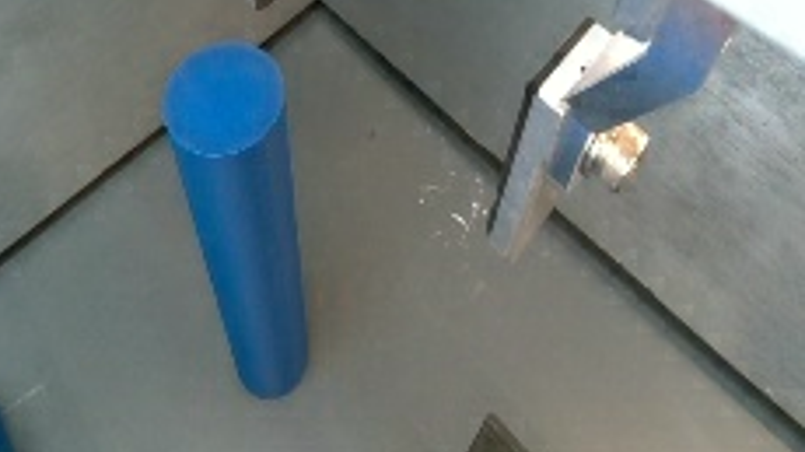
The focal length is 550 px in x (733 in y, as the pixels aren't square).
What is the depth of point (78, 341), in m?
0.304
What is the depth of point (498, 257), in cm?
33.1
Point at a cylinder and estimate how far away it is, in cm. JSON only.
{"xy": [236, 218], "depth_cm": 19.2}
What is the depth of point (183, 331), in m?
0.308
